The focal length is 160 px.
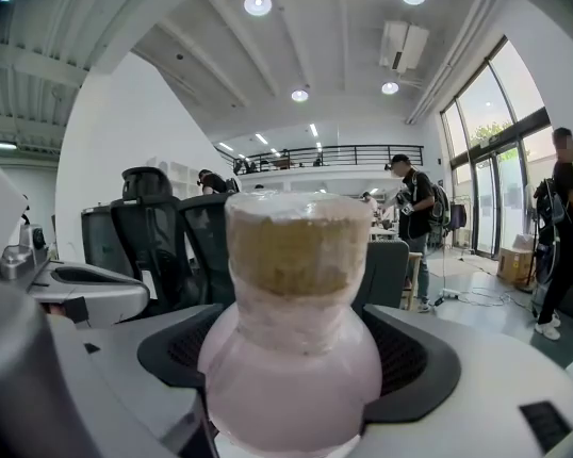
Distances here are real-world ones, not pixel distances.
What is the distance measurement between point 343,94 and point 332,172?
2567mm

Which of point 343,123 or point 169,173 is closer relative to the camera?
point 169,173

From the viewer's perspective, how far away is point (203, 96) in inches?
153.37

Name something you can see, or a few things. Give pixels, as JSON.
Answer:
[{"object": "bottle", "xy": [289, 370]}]

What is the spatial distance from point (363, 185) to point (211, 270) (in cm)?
518.0

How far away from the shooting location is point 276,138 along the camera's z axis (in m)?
5.138

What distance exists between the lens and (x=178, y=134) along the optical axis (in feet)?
7.422

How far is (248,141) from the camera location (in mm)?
5306

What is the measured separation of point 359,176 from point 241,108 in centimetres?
448.2

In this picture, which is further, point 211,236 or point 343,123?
point 343,123

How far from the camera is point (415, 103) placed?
3.256m

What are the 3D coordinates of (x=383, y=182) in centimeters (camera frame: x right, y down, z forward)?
(305.9, -146.4, 446.1)

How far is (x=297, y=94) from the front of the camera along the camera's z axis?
3725 mm

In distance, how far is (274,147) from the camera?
5.306 metres

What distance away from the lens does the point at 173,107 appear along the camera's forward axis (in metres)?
2.046

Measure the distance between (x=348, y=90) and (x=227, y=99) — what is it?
3.794 metres

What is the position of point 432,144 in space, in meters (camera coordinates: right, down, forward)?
(4.255, -2.489, 3.327)

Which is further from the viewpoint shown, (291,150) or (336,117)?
(291,150)
